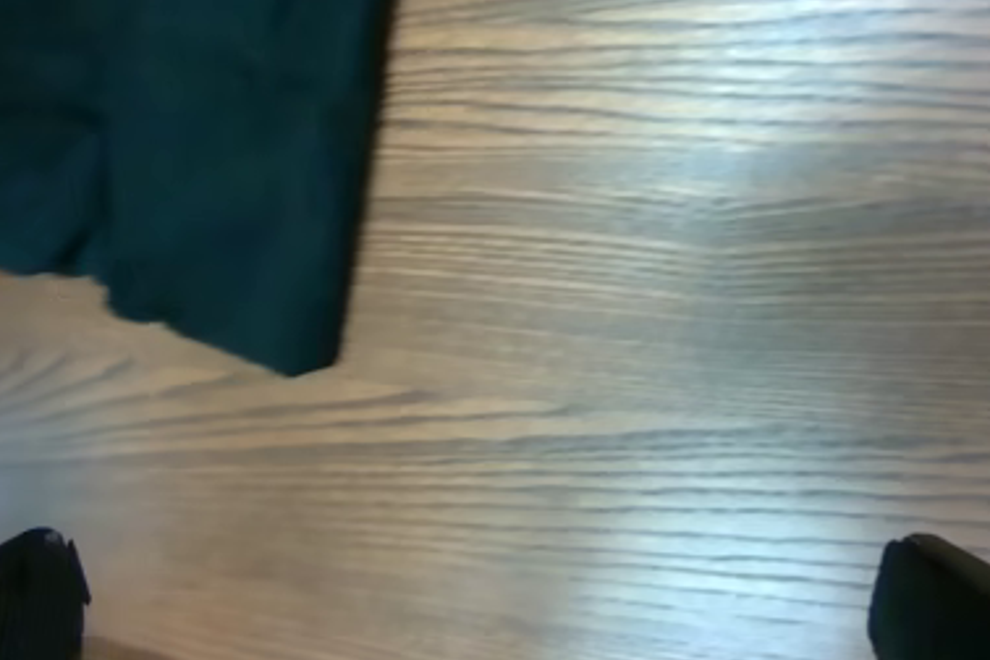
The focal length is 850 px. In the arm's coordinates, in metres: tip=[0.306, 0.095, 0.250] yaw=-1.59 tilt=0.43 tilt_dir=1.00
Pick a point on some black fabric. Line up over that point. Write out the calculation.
Black fabric: at (27, 32)
Where the gripper would land: (721, 226)
Error right in the image ≈ -0.345 m
Error up in the image ≈ 0.079 m
Image right, in the arm's axes = (cos(yaw), sin(yaw)) = (cos(-1.59), sin(-1.59)) = (-0.019, -1.000)
Image up, in the arm's axes = (-sin(yaw), cos(yaw)) = (1.000, -0.019)
Move = error right × image right + error up × image up = -0.345 × (-0.019, -1.000) + 0.079 × (1.000, -0.019) = (0.086, 0.343) m
Goal = tip + move = (0.306, 0.095) + (0.086, 0.343) = (0.392, 0.438) m
Length of the move = √(0.086² + 0.343²) = 0.354 m
Already lined up (within 0.02 m)? 0.354 ≥ 0.02, so no
